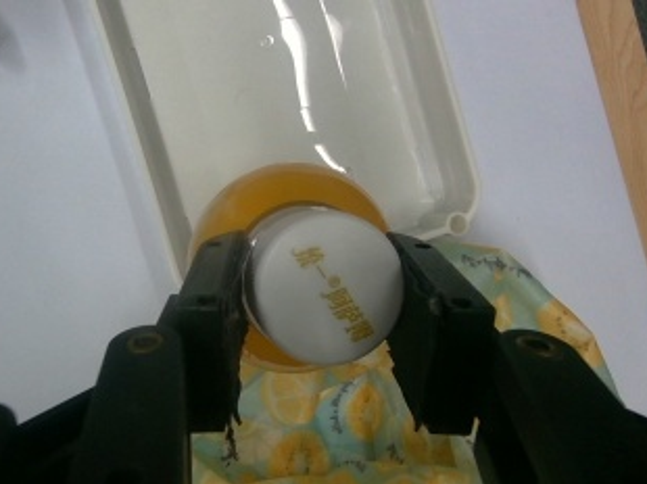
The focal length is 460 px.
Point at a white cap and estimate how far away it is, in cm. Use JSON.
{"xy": [322, 282], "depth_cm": 9.2}
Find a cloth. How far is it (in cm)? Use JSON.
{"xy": [328, 441], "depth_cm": 32.3}
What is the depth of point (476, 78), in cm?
33.5
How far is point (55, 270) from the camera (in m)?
0.293
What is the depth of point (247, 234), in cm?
11.7
